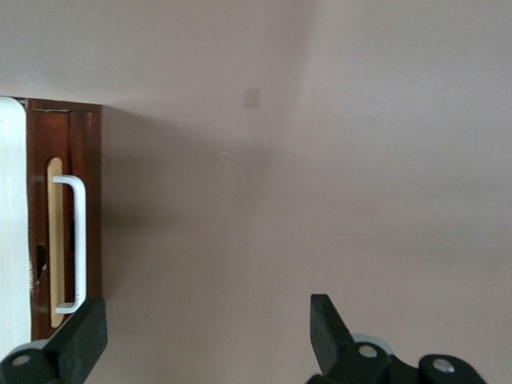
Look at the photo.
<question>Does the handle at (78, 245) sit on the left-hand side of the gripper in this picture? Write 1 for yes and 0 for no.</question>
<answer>1</answer>
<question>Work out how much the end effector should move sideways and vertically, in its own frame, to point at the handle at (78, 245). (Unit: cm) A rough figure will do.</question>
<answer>17 left, then 7 down</answer>
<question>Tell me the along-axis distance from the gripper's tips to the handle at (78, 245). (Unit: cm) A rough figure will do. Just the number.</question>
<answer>24</answer>
